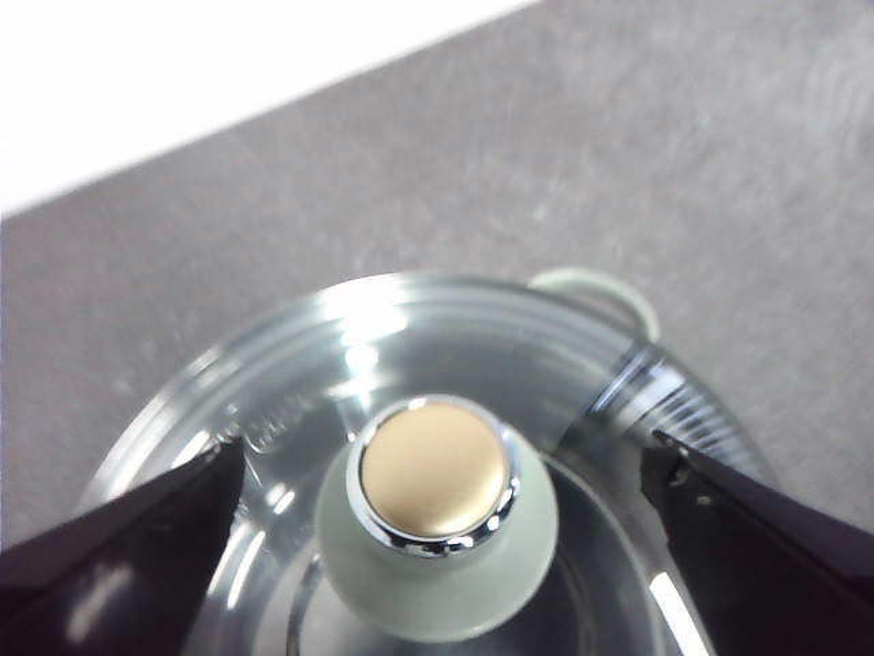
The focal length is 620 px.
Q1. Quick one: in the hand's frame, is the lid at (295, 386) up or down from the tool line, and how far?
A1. down: 4.3 centimeters

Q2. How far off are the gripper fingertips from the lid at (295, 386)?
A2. 14.5 centimeters

